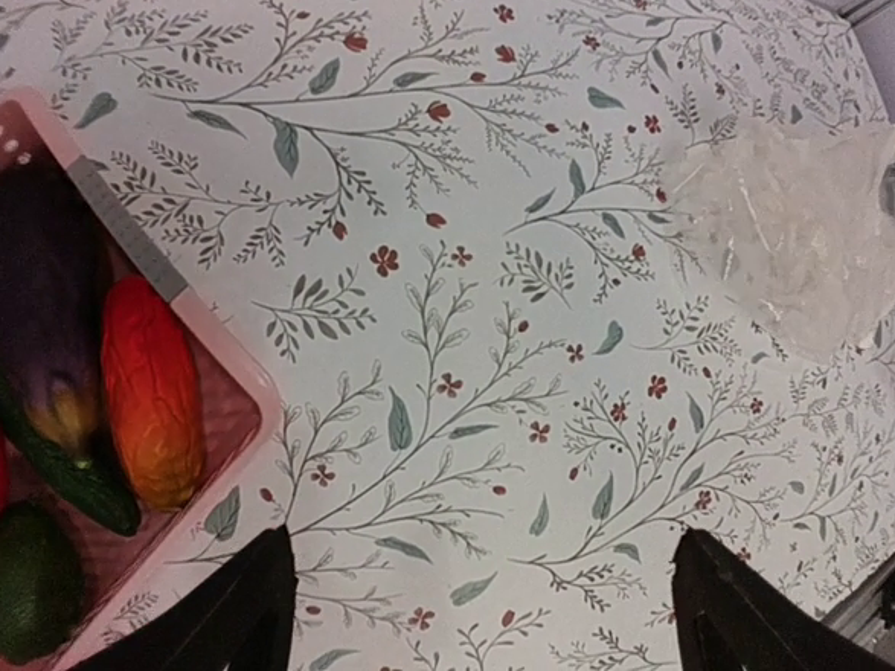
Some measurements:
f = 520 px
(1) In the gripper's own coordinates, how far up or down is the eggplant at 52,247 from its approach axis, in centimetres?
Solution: up 3.2 centimetres
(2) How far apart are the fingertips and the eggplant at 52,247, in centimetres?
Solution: 21.8 centimetres
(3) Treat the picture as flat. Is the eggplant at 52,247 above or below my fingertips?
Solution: above
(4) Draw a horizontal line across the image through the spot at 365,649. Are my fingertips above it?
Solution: yes
